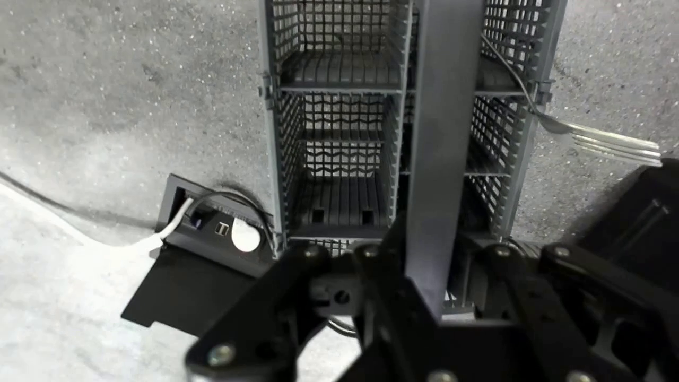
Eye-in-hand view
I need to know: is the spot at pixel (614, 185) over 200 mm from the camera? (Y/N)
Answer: Y
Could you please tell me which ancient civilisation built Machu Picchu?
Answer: The Inca
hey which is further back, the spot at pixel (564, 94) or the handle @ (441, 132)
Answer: The spot at pixel (564, 94)
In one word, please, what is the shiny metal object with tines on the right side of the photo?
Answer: Fork
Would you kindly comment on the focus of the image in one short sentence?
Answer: The image is somewhat soft, and the gripper parts closest to the camera look blurry.
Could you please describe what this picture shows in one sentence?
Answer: A wrist or gripper camera looks down at a grey plastic basket with compartments on a speckled grey surface, with a metal fork resting on its right edge and a black power outlet unit with a white plug to its left.
